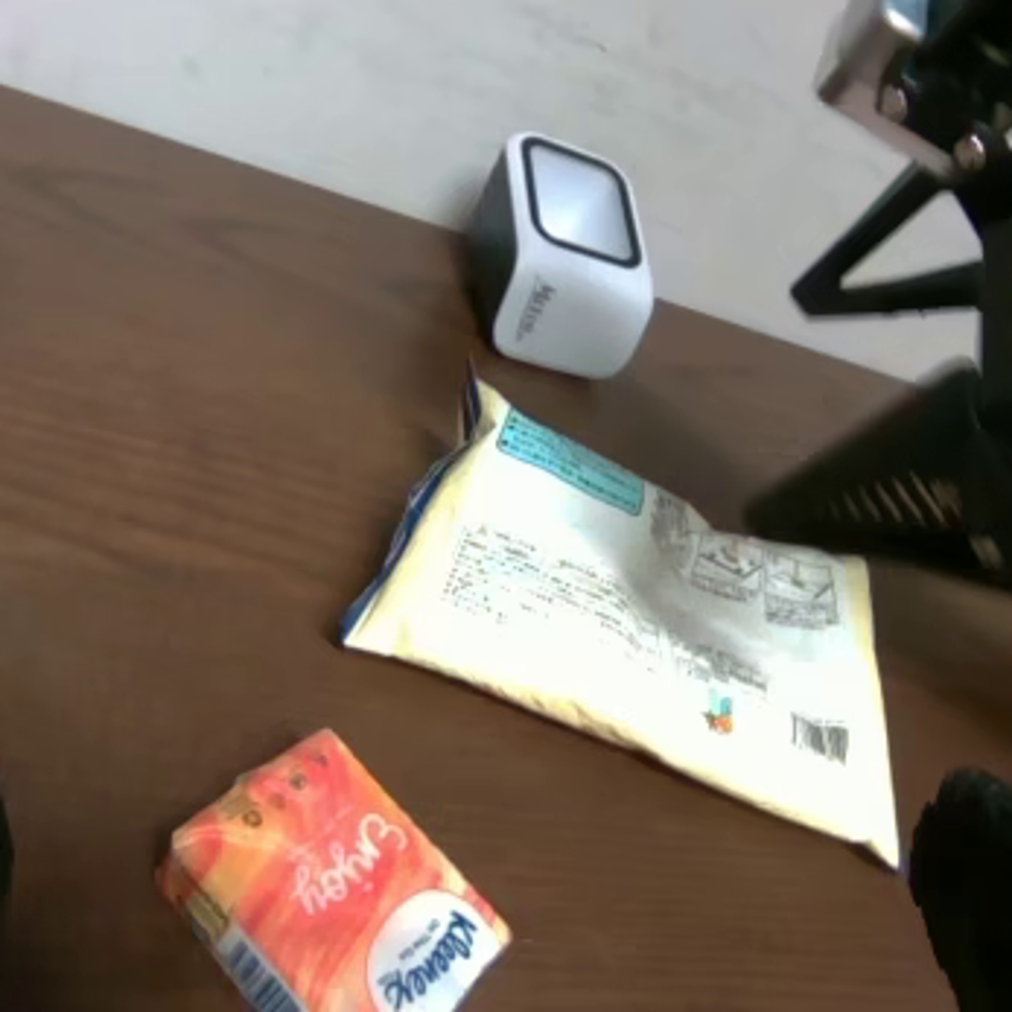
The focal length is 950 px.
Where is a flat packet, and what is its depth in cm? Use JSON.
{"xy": [625, 619], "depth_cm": 35.5}
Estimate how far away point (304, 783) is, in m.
0.240
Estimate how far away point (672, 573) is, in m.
0.377
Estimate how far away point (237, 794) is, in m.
0.232
